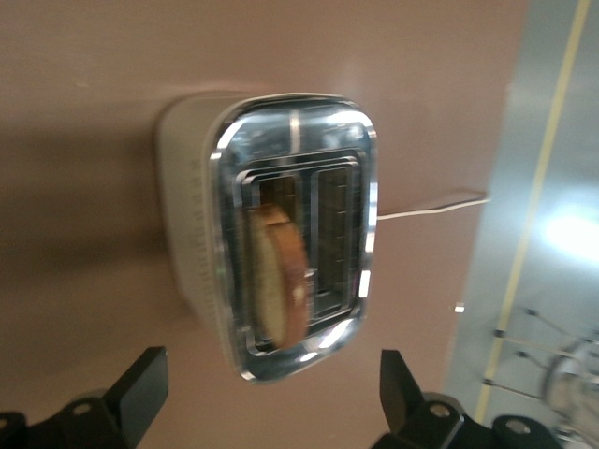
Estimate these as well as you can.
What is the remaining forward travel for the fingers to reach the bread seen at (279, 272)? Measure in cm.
8.7 centimetres
